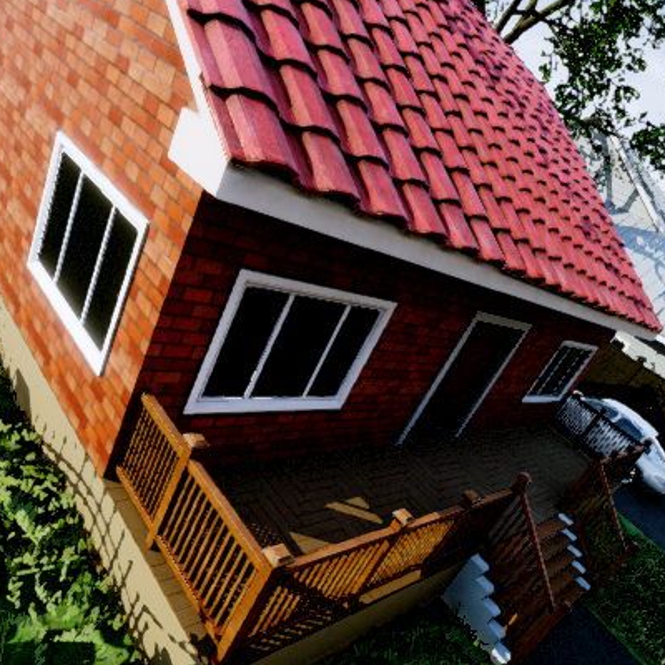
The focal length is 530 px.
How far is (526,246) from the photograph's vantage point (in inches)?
236

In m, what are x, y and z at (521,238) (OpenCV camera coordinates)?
(2.14, -1.03, 6.00)

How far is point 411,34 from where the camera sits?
660cm

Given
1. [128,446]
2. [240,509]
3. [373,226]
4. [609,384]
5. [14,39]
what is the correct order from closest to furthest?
[373,226] < [128,446] < [240,509] < [14,39] < [609,384]

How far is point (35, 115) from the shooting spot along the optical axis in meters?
5.97

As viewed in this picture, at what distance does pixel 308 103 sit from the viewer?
3.77 metres

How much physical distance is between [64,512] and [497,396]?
22.0 ft

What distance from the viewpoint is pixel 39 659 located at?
143 inches

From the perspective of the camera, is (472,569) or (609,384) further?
(609,384)

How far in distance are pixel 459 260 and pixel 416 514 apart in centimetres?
310

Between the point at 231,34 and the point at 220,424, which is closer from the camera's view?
the point at 231,34

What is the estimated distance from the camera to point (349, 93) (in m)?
4.30

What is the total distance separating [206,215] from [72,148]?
83.4 inches

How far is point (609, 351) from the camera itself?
1748cm

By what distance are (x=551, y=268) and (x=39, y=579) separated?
604 centimetres

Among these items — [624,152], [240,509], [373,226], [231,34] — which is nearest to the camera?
[231,34]

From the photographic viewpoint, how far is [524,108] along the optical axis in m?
9.48

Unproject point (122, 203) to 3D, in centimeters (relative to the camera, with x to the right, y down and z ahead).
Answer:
(-162, -97, 451)

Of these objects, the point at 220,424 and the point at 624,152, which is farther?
the point at 624,152

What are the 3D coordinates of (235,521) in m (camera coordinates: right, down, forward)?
(-0.63, 1.25, 3.43)

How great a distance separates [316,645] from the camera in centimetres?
423

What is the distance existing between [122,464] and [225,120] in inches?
116

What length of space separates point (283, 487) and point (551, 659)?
4030 mm
